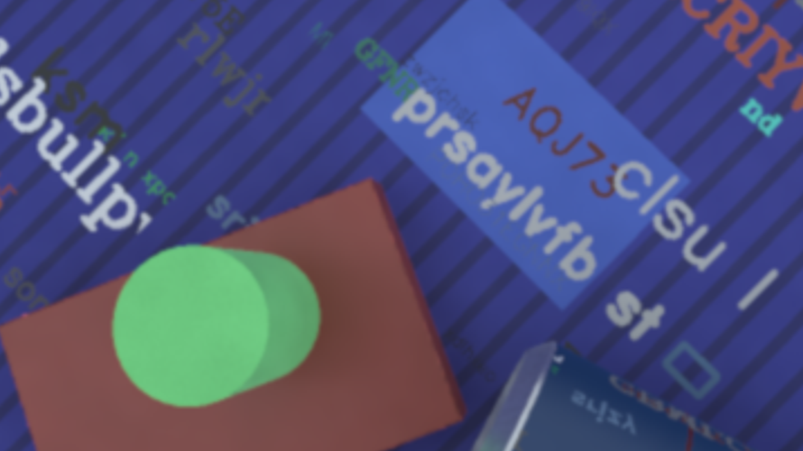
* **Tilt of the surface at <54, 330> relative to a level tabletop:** 0°
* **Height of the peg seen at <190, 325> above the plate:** 4.7 cm
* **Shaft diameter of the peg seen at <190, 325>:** 3.1 cm
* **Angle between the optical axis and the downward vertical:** 8°
